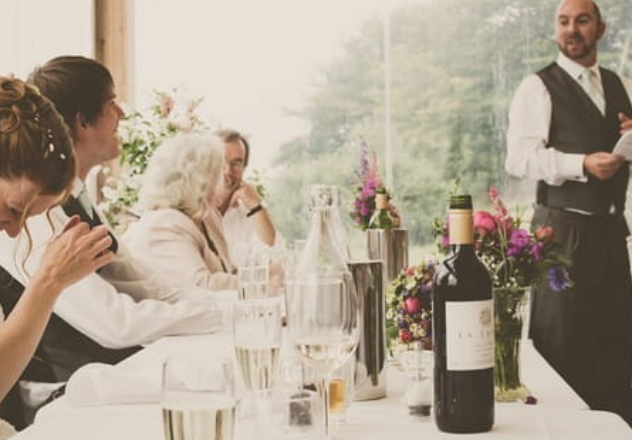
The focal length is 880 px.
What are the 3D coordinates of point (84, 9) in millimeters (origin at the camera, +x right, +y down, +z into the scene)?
(-1364, -1243, 5113)

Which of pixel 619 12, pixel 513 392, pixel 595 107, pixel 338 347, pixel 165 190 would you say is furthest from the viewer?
pixel 619 12

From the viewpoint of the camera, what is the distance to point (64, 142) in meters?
1.64

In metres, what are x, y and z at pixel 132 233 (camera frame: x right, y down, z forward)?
(-0.64, 0.05, 3.04)

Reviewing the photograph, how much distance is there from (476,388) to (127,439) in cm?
43

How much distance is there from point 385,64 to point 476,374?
4.33 m

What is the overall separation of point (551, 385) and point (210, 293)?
4.15 feet

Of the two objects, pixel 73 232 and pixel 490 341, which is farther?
pixel 73 232

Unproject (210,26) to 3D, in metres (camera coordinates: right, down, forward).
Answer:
(-0.64, -1.18, 5.32)

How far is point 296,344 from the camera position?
3.29ft

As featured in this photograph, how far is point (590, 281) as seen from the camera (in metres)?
3.47

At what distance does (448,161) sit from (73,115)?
3113 mm

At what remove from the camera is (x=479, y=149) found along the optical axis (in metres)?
5.21

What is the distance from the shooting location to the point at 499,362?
4.16ft

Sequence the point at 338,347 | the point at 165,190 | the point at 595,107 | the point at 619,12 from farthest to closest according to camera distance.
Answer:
the point at 619,12 > the point at 595,107 > the point at 165,190 > the point at 338,347

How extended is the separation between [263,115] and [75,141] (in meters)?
2.86

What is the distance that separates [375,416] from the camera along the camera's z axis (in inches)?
47.0

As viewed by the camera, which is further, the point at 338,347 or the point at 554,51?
the point at 554,51

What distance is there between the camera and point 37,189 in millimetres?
1567

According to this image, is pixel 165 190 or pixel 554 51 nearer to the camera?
pixel 165 190

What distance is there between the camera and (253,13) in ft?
17.4

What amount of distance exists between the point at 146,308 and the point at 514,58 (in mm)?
3628

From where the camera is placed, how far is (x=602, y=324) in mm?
3456
